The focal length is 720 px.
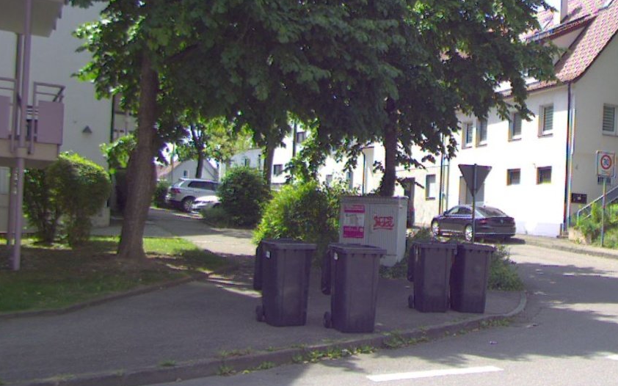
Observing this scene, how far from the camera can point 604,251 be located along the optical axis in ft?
75.9

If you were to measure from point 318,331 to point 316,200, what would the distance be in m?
11.5

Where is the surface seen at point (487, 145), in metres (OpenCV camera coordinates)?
(8.78, -2.26, 34.73)

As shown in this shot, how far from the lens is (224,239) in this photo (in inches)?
740

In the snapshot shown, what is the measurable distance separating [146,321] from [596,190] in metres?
25.4

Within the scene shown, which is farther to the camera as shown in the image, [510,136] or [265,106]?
[510,136]

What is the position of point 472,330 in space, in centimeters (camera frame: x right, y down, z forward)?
(213, 173, 920)

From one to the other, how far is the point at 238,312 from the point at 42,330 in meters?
2.24

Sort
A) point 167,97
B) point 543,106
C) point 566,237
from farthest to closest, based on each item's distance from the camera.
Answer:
point 543,106 → point 566,237 → point 167,97

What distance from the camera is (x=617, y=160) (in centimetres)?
3010

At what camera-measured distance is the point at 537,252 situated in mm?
22104

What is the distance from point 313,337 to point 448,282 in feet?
11.7

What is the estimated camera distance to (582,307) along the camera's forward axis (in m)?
11.8

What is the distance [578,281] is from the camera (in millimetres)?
15347

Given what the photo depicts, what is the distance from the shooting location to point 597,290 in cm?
1378

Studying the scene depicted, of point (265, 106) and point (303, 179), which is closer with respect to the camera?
point (265, 106)

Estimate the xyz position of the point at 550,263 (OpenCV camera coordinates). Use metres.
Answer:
(6.67, 1.85, 19.15)

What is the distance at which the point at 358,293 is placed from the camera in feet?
28.7

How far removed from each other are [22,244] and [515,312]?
368 inches

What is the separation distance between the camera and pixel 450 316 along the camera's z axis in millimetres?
9783

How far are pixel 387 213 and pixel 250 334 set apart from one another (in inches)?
318

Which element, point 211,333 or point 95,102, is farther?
point 95,102

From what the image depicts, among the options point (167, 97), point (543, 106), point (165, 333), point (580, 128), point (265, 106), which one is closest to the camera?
point (165, 333)
